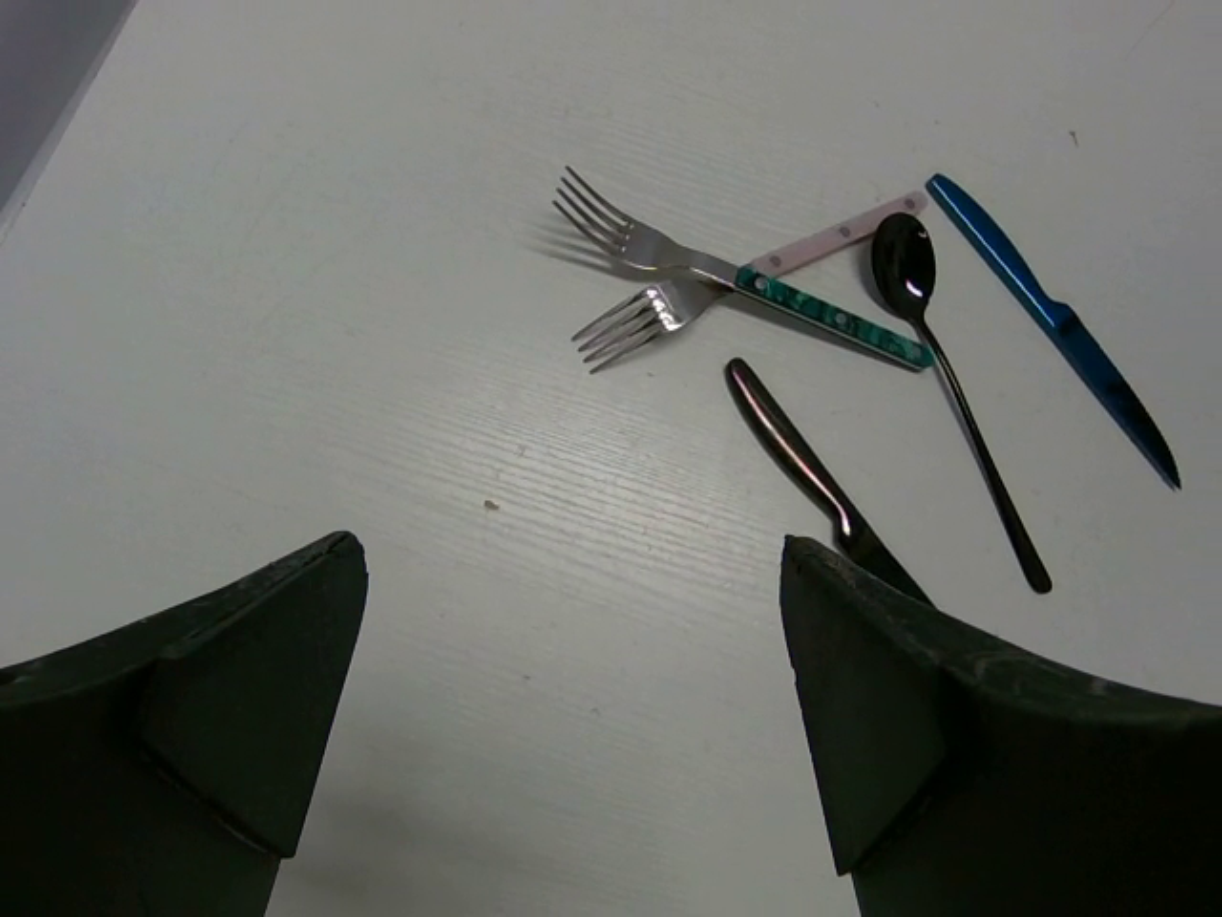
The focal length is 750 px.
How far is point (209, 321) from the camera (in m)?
0.35
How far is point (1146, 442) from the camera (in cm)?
40.5
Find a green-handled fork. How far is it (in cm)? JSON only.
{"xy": [621, 237], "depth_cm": 38.0}
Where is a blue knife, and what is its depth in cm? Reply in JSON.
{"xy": [1054, 316], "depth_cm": 41.0}
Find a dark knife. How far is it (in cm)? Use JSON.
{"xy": [766, 419], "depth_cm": 37.2}
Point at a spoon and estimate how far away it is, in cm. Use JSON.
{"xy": [902, 253], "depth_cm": 38.6}
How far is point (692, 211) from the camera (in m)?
0.39
